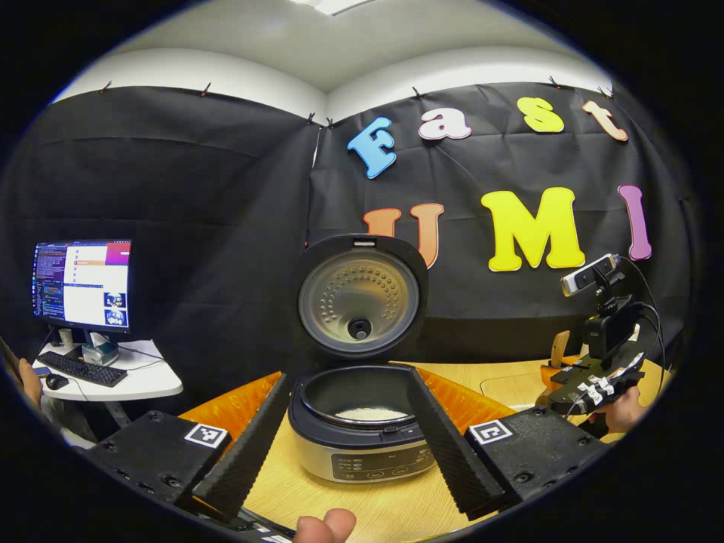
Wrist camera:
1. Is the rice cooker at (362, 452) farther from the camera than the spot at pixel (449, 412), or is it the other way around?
The rice cooker at (362, 452).
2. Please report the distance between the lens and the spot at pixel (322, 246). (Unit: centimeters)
~31.2 cm.
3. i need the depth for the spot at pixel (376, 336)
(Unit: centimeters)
~37.7 cm.
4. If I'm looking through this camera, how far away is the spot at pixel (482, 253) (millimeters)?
~676 mm.
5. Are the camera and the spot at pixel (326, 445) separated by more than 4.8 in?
Yes.
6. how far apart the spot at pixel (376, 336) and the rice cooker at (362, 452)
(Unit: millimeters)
~227 mm.
